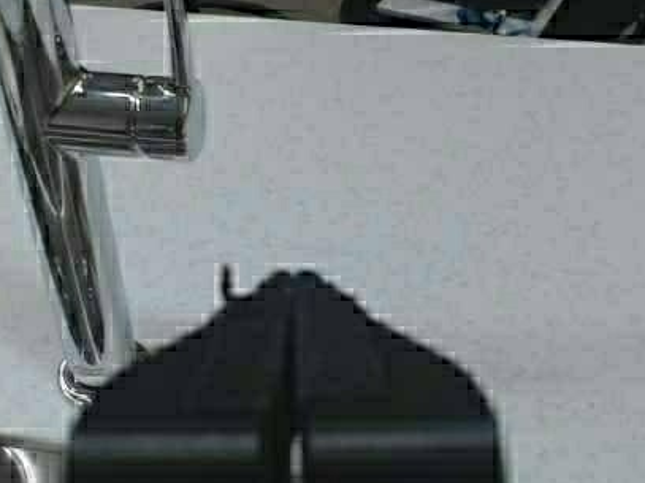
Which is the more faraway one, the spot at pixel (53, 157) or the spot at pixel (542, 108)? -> The spot at pixel (542, 108).
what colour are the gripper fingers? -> The gripper fingers are black.
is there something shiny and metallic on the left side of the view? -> Yes, there's a shiny metal fixture on the left.
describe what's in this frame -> A gripper points at a pale speckled surface, with a shiny metal faucet-like fixture on the left and some dark clutter along the top edge.
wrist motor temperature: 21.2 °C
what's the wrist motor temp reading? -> The wrist motor temperature reads 21.2 °C.
